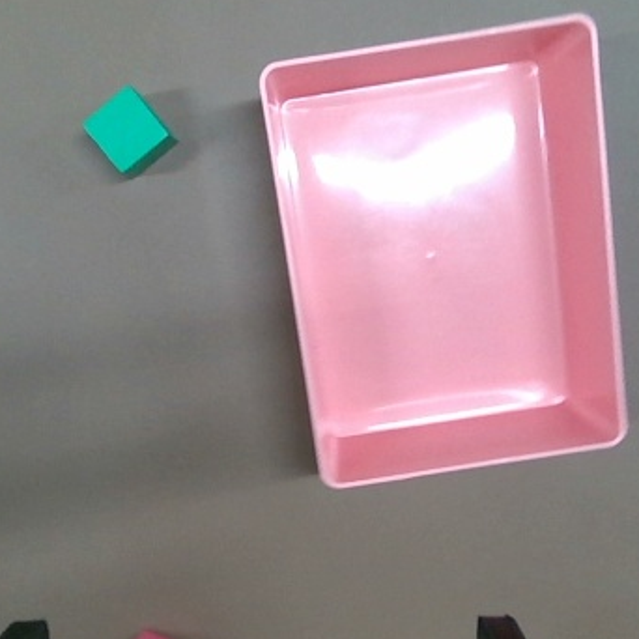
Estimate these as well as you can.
The true width of the pink rectangular plastic bin at [440, 165] is 0.255 meters.
The depth at the pink rectangular plastic bin at [440, 165] is 0.615 meters.
